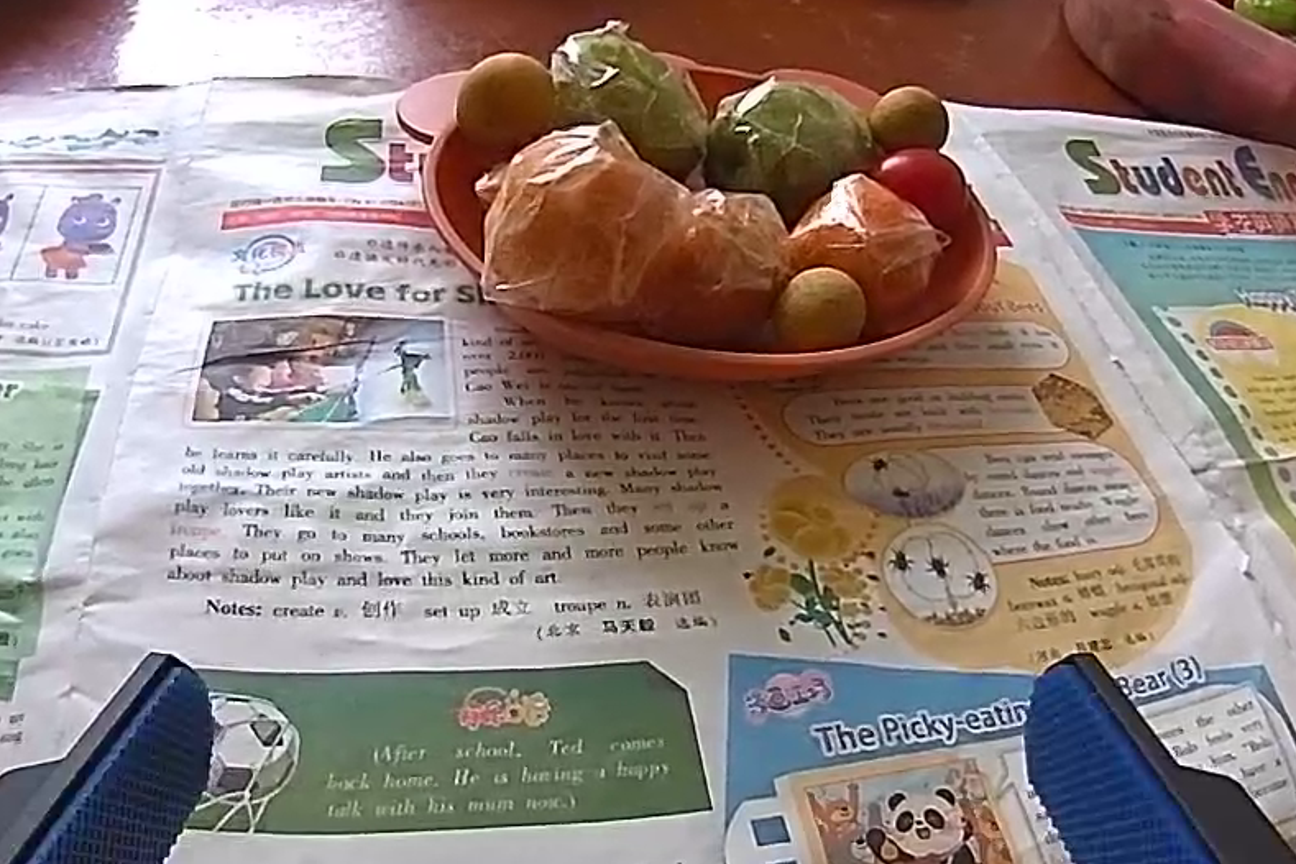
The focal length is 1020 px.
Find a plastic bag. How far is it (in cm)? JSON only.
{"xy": [864, 232], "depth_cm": 24.3}
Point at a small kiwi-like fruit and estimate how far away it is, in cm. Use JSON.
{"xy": [820, 314], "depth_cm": 23.6}
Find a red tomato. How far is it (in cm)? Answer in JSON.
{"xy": [928, 179], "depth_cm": 27.0}
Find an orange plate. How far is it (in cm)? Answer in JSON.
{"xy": [454, 165], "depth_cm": 26.1}
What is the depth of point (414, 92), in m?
0.280
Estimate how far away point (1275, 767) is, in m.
0.186
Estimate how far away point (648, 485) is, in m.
0.223
